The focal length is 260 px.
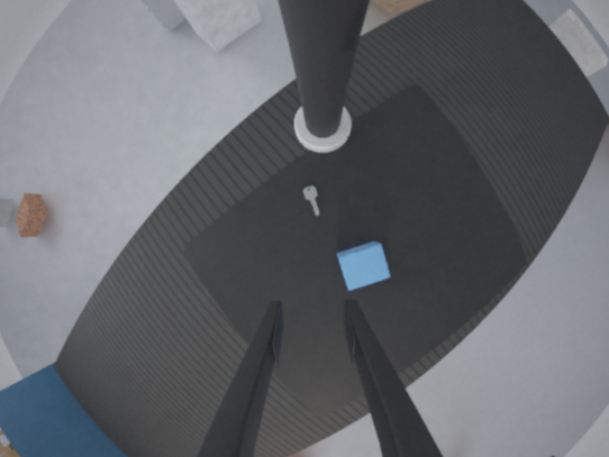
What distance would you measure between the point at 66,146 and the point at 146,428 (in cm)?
219.0

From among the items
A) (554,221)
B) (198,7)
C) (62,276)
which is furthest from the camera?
(62,276)

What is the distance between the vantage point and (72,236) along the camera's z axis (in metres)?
1.438

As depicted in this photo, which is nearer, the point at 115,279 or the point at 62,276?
the point at 115,279

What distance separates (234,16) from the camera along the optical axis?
3.727ft

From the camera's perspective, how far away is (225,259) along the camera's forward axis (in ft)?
1.369

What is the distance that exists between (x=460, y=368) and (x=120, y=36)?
11.775 ft

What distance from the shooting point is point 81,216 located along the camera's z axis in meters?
1.427

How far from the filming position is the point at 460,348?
126.0 centimetres

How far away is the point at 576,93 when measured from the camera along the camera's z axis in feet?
1.154

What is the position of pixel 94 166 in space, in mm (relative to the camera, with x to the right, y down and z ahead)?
(-1507, -443, 1411)

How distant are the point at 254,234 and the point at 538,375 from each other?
2.363 meters

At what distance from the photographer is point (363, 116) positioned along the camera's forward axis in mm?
397

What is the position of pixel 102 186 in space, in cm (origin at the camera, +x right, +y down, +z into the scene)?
(-139.1, -28.8, 140.5)

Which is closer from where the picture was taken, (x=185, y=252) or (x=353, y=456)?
(x=185, y=252)

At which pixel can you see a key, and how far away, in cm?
[311,198], 40.2 cm

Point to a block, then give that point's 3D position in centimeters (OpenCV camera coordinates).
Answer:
(363, 265), at (8.1, 5.1, 35.0)

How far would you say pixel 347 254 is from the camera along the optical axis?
0.355 meters

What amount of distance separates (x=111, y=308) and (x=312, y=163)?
51.6 centimetres
